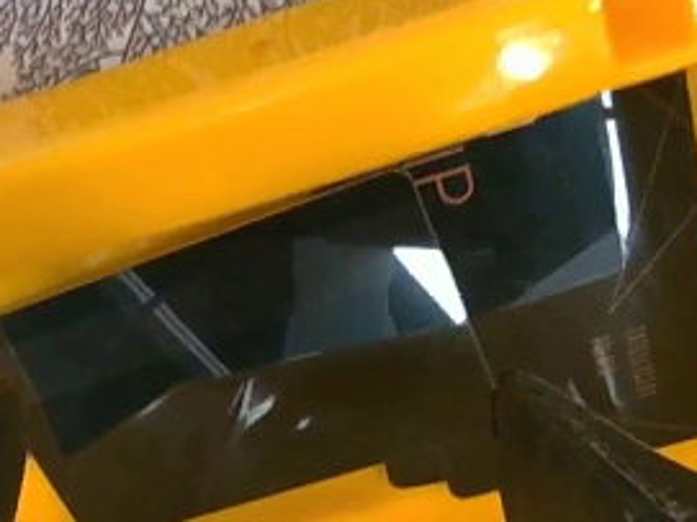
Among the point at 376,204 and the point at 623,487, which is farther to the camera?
the point at 376,204

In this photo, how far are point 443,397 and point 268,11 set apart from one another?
0.243 feet

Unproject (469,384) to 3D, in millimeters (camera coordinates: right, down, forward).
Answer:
(21, 22, 181)

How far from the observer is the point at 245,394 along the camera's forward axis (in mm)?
180

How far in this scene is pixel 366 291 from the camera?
0.172m

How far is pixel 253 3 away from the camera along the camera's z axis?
15.7cm

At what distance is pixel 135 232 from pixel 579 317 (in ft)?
0.352

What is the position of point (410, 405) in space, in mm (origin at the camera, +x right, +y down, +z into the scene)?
(11, 26, 182)

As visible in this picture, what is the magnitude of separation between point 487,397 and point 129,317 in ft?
0.213

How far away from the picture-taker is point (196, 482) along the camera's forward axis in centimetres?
18.8

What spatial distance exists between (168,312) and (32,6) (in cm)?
5.5

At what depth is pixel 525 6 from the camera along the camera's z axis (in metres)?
0.082

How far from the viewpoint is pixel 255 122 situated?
8.4 cm

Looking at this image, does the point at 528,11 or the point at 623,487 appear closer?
the point at 528,11

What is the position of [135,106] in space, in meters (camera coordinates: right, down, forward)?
(-0.031, -0.022, 0.144)

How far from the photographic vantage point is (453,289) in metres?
0.173

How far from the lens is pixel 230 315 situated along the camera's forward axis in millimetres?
172

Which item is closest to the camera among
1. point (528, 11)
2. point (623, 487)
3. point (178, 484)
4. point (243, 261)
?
point (528, 11)

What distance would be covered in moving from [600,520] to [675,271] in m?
0.077

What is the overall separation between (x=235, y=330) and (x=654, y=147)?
0.075 metres

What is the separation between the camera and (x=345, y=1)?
6.04 inches

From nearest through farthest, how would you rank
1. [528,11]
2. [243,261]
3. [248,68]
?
[528,11], [248,68], [243,261]
